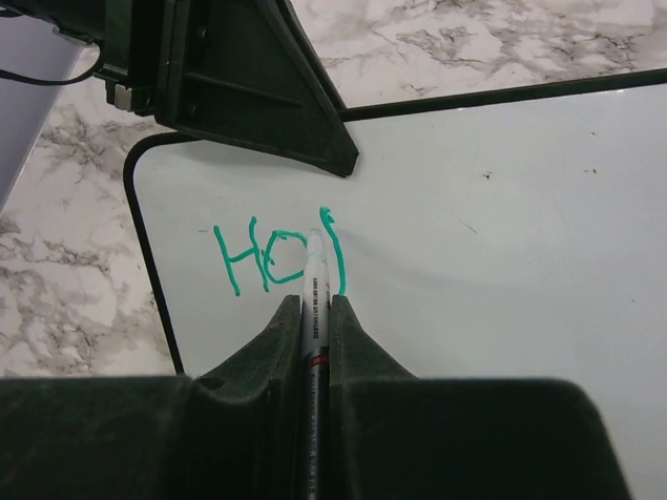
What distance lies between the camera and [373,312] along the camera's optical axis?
212mm

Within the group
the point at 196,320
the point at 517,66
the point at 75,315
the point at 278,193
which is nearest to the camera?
the point at 278,193

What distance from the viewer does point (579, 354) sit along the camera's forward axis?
19.5 centimetres

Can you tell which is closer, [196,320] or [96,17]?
[96,17]

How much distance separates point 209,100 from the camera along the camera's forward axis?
179 millimetres

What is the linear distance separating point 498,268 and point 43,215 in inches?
19.66

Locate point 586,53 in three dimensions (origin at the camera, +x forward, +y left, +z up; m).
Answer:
(0.350, -0.218, 0.170)

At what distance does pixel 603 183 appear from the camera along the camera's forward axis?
0.174 metres

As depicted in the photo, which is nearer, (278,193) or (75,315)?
(278,193)

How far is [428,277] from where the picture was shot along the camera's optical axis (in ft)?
0.658

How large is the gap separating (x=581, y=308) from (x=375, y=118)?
0.425 ft

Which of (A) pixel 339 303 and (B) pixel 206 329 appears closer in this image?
(A) pixel 339 303

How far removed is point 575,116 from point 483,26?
26.5 cm

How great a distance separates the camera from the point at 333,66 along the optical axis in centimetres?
41.6

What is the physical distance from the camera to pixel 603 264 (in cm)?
18.2

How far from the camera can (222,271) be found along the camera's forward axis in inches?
8.83

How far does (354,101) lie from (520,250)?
0.264m

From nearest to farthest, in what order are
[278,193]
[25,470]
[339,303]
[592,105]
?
[25,470]
[339,303]
[592,105]
[278,193]

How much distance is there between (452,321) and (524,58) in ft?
0.935

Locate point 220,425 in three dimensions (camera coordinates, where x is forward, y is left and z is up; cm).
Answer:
(4.5, 1.2, -1.9)

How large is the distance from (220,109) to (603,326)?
0.201 meters

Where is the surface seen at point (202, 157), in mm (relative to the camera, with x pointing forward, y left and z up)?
(209, 66, 47)

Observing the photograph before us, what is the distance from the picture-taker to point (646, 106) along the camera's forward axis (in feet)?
0.536
